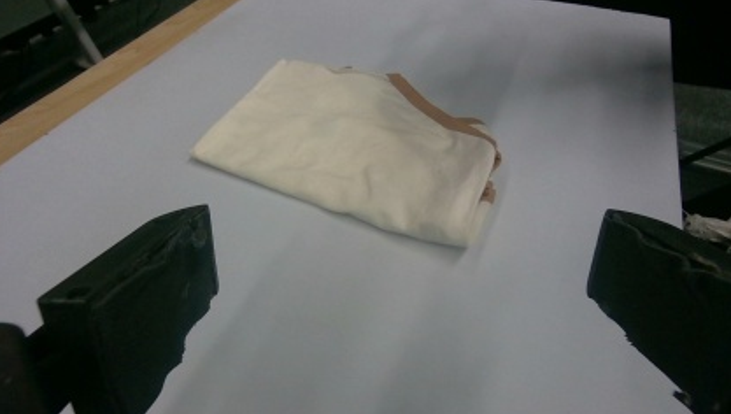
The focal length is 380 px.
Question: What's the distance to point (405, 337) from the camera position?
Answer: Maybe 21.0 cm.

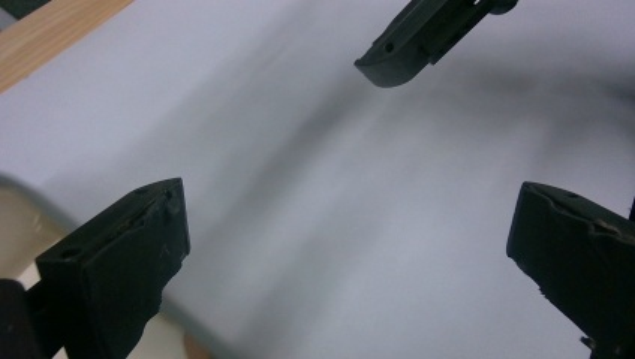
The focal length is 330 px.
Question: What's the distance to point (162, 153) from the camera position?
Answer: Maybe 26.9 cm.

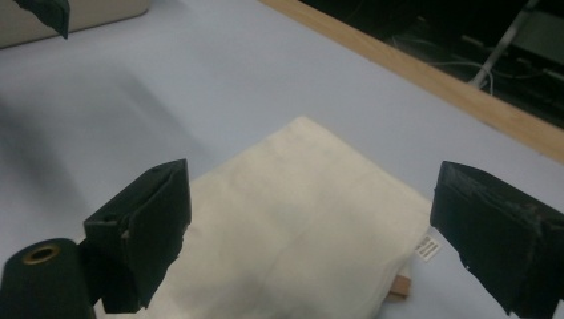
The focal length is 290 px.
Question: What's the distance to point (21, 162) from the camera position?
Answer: Maybe 21.9 cm.

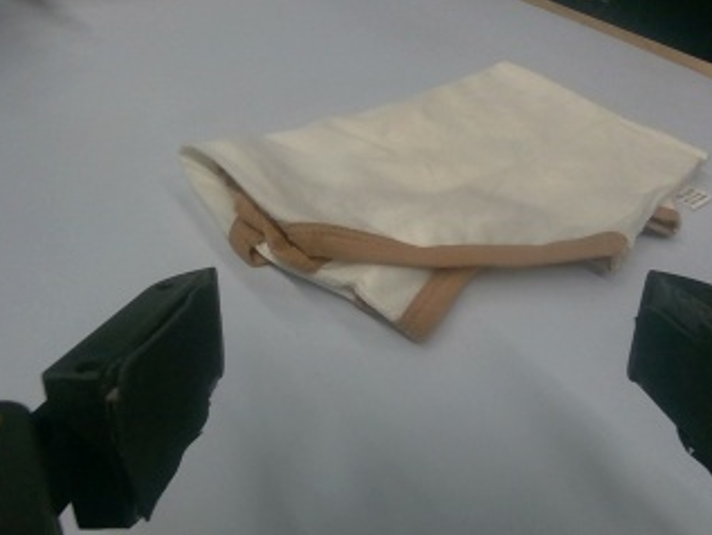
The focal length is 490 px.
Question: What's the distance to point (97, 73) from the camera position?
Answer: Maybe 28.9 cm.

